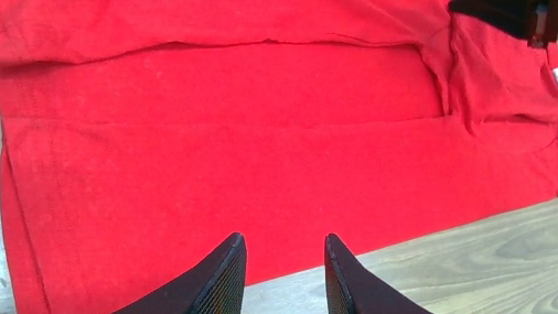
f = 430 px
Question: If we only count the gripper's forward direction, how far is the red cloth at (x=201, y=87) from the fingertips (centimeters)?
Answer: That'd be 17.3 cm.

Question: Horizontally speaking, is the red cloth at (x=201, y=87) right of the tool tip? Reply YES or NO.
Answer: NO

